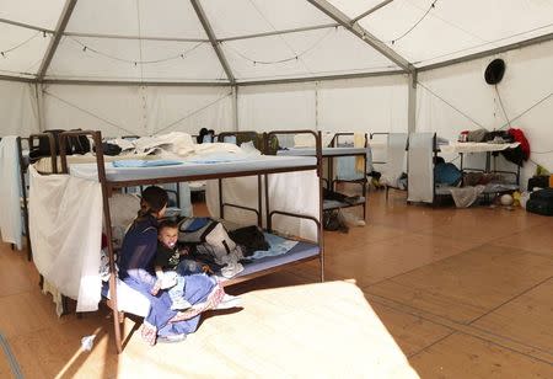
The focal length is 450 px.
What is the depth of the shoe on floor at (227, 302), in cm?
275.0
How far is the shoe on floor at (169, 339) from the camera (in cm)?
244.3
